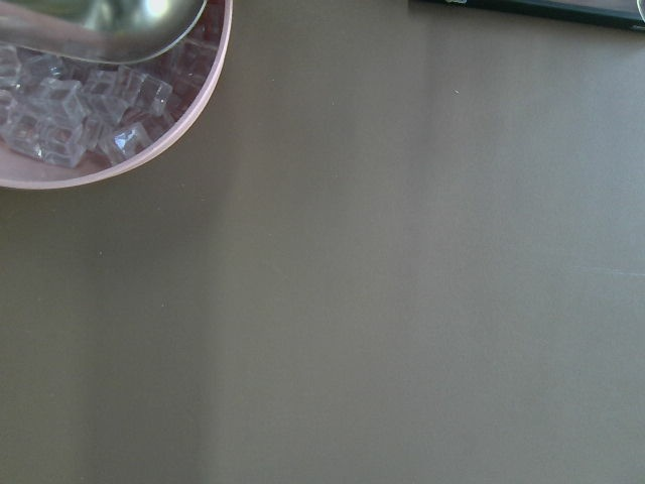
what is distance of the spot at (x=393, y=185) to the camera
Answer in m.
0.349 m
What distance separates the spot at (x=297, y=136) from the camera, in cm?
34.3 cm
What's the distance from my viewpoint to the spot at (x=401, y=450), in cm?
35.5 cm
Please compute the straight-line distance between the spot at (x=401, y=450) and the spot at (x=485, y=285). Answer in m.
0.141 m
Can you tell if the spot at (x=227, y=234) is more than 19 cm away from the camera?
Yes
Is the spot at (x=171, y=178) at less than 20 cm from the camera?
No
